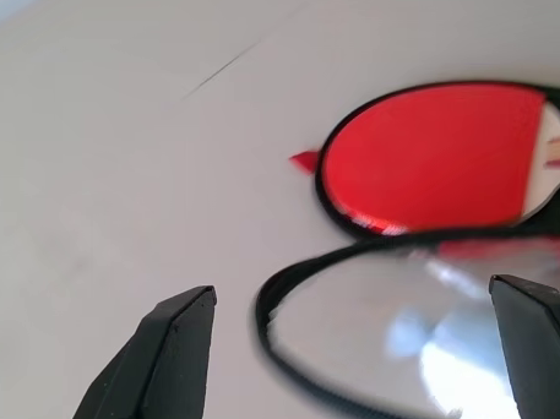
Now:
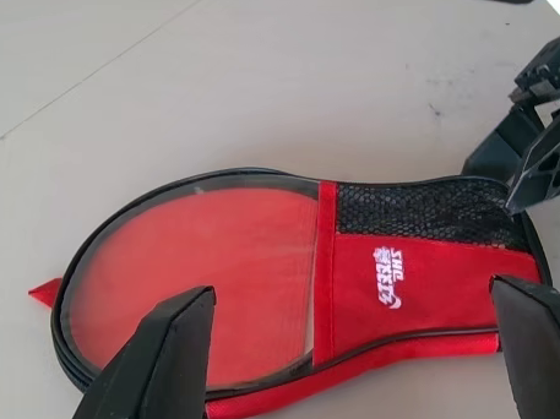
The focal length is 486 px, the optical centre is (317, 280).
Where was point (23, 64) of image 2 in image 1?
out of view
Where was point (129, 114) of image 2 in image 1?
[366, 26]
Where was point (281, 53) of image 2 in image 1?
out of view
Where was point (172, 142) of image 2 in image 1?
[405, 51]
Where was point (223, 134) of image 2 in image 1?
[454, 43]
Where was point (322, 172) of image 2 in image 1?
[553, 79]
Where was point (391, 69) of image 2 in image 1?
out of view
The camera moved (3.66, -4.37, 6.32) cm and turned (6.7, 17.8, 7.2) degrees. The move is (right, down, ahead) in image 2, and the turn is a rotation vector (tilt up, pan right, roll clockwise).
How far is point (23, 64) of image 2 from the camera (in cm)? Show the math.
In image 1: out of view, so can't triangulate
Estimated depth ≈ 53.2 cm
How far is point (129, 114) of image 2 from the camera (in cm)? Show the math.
In image 1: (366, 26)
Lens distortion: small
Corrected for the turn = (366, 26) rotated by (-6.7, -17.8, -7.2) degrees = (187, 95)
Shift in x = 187 − 129 = 58 px
Pixels from centre = 187 − 317 = -130 px
Depth = (focal length × move right − pixels from centre × move ahead) ÷ shift = (486 × 3.66 − (-130) × 6.32) ÷ 58 = (1778.76 − (-821.6)) ÷ 58 = 2600.36 ÷ 58 = 44.8 cm
